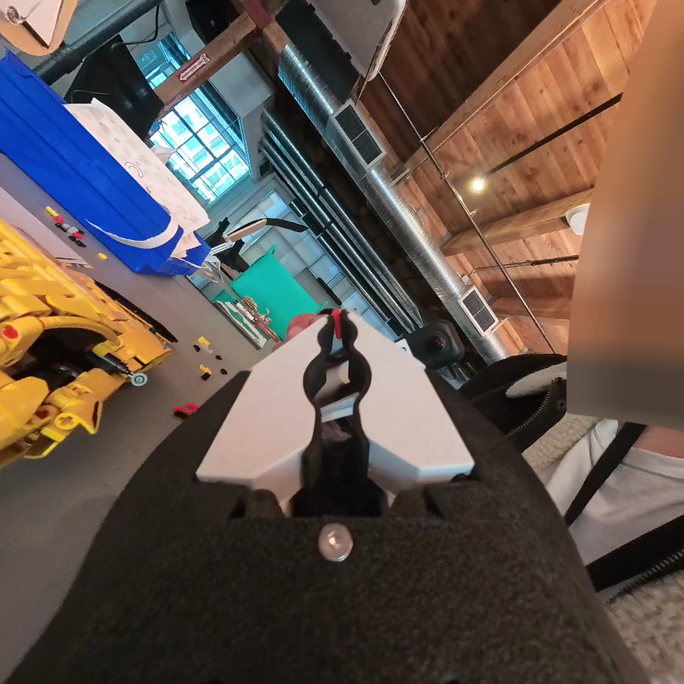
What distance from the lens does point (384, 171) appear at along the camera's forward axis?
3.489m

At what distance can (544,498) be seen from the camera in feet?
0.198

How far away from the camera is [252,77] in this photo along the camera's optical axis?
4.713 meters

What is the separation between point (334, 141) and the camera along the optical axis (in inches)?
134.16

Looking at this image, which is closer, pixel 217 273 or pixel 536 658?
pixel 536 658

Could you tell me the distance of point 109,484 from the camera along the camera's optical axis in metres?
0.158

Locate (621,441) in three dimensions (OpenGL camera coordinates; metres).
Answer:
(0.243, -0.086, -0.249)

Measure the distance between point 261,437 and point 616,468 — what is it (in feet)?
1.049

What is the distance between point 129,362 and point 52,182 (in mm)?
420

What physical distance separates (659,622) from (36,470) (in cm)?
30.6

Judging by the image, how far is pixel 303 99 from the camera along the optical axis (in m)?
3.339

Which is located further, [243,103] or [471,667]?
[243,103]

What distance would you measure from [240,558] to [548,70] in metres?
3.339

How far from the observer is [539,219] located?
2754 mm

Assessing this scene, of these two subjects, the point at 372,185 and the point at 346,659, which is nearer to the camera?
the point at 346,659

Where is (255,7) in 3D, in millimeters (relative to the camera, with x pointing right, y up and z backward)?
(-1042, 4014, -3446)

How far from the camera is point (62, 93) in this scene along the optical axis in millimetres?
2936

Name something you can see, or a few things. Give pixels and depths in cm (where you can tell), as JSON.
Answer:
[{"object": "small red pin", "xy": [338, 327]}, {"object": "grey bench", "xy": [177, 307]}, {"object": "yellow car", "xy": [55, 348], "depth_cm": 14.8}, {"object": "blue bin", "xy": [74, 185], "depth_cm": 40.3}]
